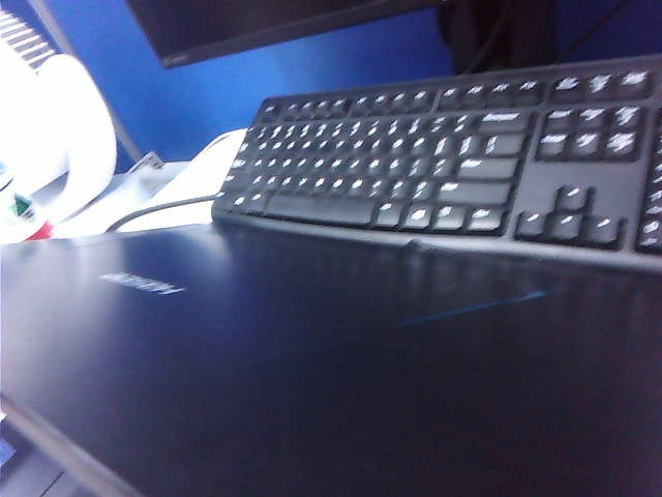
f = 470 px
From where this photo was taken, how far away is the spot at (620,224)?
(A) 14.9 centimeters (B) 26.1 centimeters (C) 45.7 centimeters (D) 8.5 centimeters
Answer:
(B)
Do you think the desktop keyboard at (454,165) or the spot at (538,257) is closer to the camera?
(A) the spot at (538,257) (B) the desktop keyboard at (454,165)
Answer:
(A)
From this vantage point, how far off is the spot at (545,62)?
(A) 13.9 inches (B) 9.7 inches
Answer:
(A)
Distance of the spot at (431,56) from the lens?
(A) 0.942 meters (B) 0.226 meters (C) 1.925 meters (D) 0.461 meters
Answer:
(D)
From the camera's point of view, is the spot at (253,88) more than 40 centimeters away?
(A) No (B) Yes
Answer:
(B)
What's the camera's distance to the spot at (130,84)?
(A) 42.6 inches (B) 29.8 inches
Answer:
(B)
